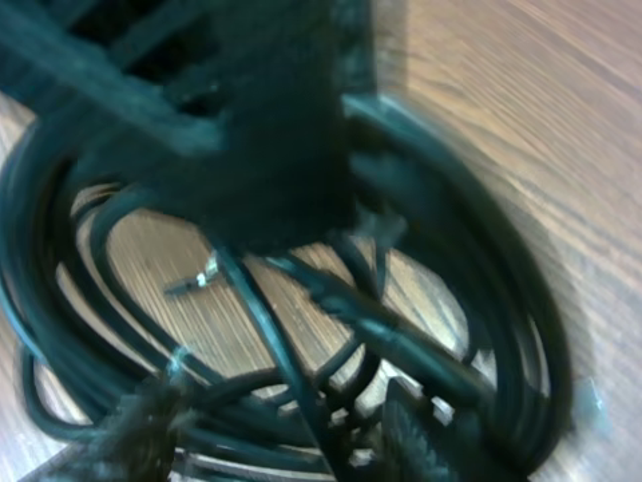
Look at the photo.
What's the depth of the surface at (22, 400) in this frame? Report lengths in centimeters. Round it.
Maybe 26 centimeters.
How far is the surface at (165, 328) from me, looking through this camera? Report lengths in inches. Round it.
The camera is 11 inches from the surface at (165, 328).
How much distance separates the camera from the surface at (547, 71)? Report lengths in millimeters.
About 331 millimeters from the camera.
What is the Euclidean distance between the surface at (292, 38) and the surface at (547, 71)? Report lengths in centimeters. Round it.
That's roughly 36 centimeters.
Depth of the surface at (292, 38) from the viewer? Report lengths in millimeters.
It's 32 millimeters away.
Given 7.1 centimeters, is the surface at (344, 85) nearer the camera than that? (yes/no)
Yes.
